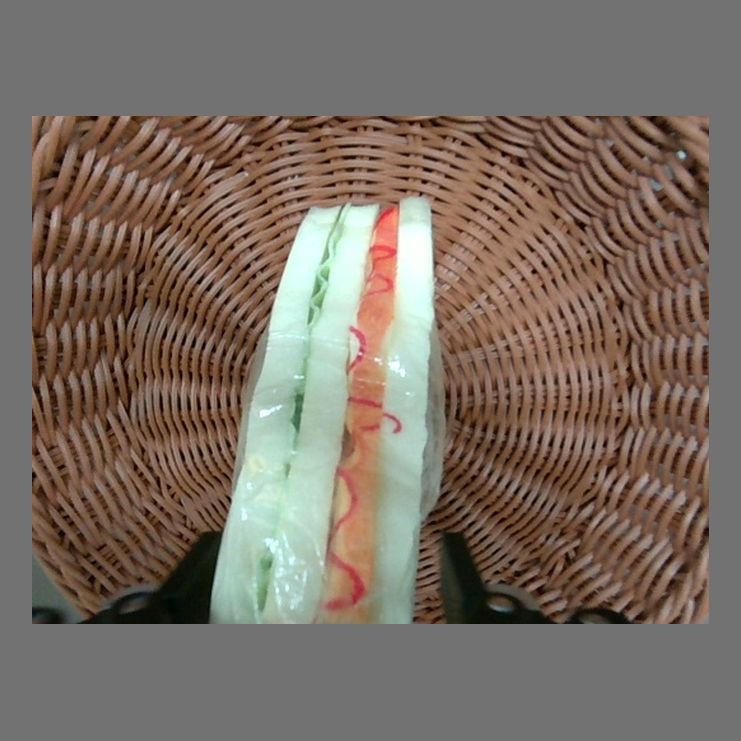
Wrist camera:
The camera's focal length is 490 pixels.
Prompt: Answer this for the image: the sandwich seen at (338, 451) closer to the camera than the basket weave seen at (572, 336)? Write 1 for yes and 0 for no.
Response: 1

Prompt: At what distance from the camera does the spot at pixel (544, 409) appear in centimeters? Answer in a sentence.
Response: In this image, the depth of the spot at pixel (544, 409) is roughly 20.9 cm.

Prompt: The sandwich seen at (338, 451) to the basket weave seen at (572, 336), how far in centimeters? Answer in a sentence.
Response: From the sandwich seen at (338, 451) to the basket weave seen at (572, 336) it is 12.1 cm.

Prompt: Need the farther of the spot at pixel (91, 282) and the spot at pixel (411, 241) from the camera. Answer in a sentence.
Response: In terms of distance to the camera, between the spot at pixel (91, 282) and the spot at pixel (411, 241) the larger belongs to the spot at pixel (91, 282).

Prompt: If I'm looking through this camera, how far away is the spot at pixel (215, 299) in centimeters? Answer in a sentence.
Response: The range from the camera to the spot at pixel (215, 299) is 21.3 cm.

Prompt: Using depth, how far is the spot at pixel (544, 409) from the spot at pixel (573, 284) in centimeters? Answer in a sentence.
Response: Between the spot at pixel (544, 409) and the spot at pixel (573, 284), the distance is 5.3 cm.

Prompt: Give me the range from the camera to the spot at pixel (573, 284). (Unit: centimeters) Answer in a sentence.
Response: Measured from the camera, the spot at pixel (573, 284) is 19.8 cm away.

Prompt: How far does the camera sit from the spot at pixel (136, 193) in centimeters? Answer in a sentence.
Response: Seen from the camera, the spot at pixel (136, 193) lies at a depth of 19.2 cm.

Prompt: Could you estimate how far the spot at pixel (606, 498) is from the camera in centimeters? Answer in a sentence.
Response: From the viewpoint of this photo, the spot at pixel (606, 498) is 21.1 cm away.

